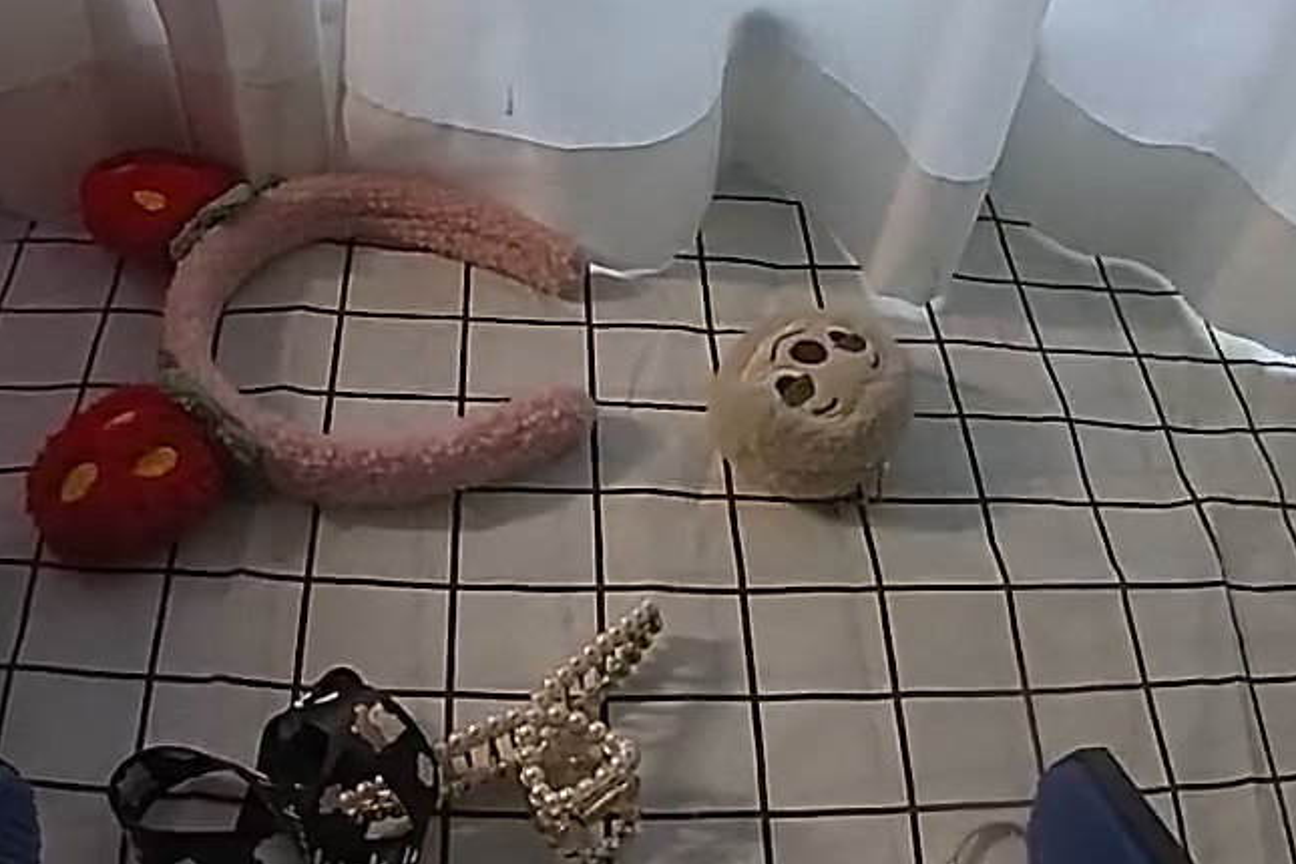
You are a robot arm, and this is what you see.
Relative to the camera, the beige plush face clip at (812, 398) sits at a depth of 39.6 cm.
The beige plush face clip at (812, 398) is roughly 6.7 cm across.
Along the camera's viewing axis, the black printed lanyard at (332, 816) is 33.5 cm out.
